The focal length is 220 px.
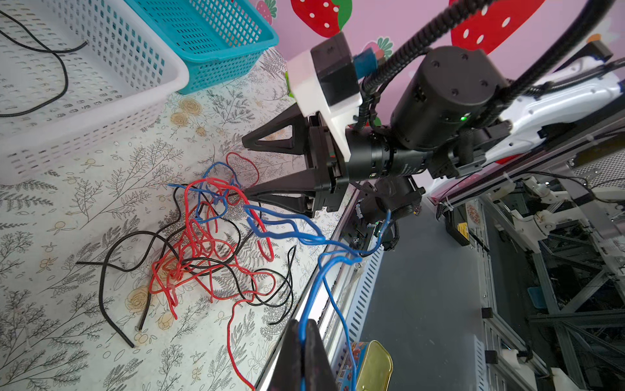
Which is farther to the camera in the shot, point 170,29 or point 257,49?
point 170,29

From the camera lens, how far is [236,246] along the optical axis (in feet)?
1.142

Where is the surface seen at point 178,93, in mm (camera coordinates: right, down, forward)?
(-236, -191, 409)

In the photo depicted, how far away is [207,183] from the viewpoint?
1.196 ft

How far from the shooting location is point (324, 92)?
0.512ft

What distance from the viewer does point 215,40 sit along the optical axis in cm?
51.8

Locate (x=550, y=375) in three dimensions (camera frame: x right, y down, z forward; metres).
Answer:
(0.686, 0.449, 0.608)

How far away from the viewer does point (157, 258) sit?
289 mm

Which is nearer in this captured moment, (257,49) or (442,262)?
(257,49)

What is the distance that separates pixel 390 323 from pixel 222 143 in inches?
18.20

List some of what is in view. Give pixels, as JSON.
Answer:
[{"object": "blue cable", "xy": [351, 258]}]

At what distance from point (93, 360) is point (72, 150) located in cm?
21.9

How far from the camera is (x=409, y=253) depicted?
1.823 ft

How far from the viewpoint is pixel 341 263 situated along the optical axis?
1.439ft

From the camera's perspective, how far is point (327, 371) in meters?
0.066

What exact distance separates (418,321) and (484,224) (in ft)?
2.103

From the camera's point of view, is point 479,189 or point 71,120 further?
point 479,189

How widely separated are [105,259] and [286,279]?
24.1cm
